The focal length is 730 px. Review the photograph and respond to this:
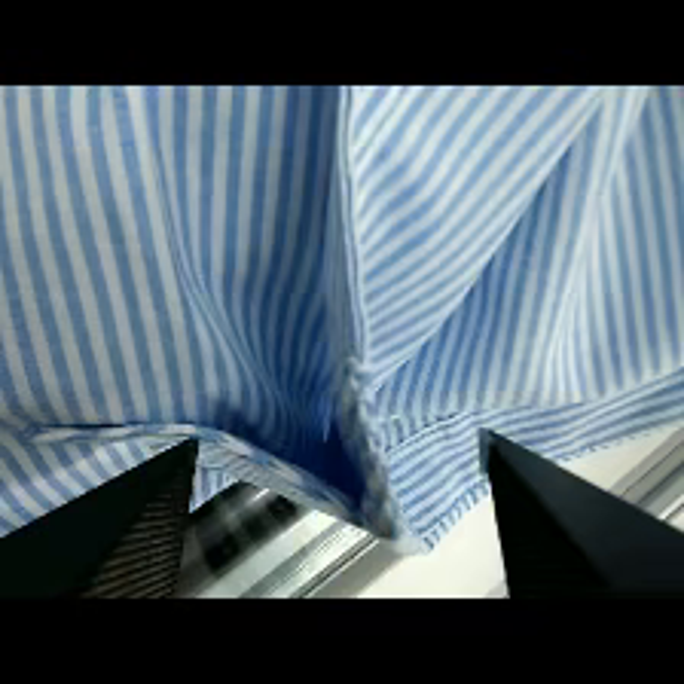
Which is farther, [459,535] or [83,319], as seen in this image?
[459,535]

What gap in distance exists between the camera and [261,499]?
24.0 centimetres

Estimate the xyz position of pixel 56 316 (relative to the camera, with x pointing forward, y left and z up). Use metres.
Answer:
(0.180, 0.064, 0.009)

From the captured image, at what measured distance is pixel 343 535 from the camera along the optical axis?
269mm

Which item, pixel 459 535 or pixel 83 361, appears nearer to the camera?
pixel 83 361

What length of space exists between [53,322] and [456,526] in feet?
0.619

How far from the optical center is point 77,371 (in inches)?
7.40

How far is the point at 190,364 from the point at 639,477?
265 mm

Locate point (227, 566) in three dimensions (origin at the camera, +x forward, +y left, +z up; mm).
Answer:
(245, 30, -71)

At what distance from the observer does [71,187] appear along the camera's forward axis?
0.165m

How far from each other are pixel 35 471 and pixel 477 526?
0.623ft

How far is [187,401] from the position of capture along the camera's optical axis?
0.660 ft

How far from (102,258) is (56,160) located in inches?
0.99

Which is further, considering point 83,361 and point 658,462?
point 658,462

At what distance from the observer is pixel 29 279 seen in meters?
0.172

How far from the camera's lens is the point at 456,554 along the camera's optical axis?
31.1cm

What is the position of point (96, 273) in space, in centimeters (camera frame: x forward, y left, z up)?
(17.7, 5.4, 1.9)

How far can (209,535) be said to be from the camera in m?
0.235

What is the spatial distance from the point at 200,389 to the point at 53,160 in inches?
2.79

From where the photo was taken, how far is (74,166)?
16.3cm

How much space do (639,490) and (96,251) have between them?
308mm
